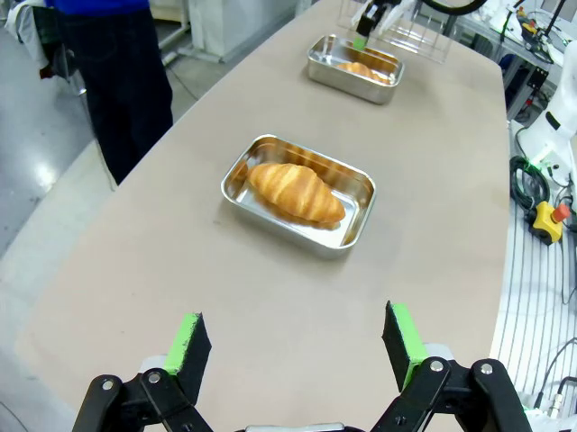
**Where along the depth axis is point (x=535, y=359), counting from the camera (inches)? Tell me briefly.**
The camera is separated from point (x=535, y=359) by 19.7 inches.

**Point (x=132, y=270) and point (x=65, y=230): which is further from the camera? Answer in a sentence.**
Of point (x=132, y=270) and point (x=65, y=230), the more distant from the viewpoint is point (x=65, y=230).

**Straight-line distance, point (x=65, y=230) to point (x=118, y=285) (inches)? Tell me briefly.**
From point (x=65, y=230) to point (x=118, y=285) it is 52.0 inches.

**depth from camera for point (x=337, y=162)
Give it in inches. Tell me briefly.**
The photo places point (x=337, y=162) at a depth of 17.2 inches.

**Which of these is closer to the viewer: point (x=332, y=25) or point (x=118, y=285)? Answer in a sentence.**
Of point (x=118, y=285) and point (x=332, y=25), the one nearer the lens is point (x=118, y=285).

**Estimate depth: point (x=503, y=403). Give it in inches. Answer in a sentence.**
From where the picture was taken, point (x=503, y=403) is about 2.8 inches away.

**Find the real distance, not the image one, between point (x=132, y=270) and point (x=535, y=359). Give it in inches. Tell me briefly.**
Going straight from point (x=132, y=270) to point (x=535, y=359) covers 30.0 inches.

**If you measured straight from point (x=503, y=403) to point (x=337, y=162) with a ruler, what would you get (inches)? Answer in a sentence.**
Measured point to point, point (x=503, y=403) and point (x=337, y=162) are 15.3 inches apart.

